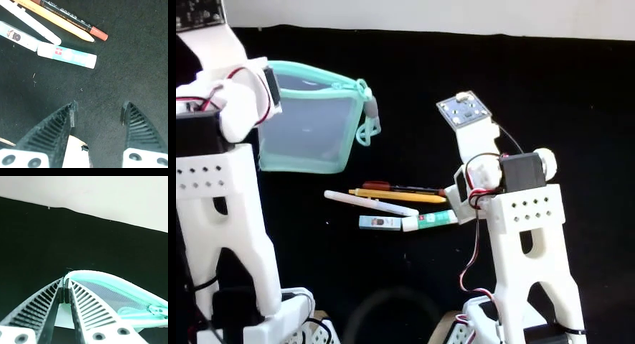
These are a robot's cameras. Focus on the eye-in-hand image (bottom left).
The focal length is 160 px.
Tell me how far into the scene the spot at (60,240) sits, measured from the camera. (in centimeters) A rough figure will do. 37cm.
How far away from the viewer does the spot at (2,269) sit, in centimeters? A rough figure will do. 33cm.
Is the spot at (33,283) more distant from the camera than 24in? No.
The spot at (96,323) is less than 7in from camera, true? Yes.
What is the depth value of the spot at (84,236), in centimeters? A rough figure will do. 39cm.
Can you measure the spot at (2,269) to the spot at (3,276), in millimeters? 15mm.
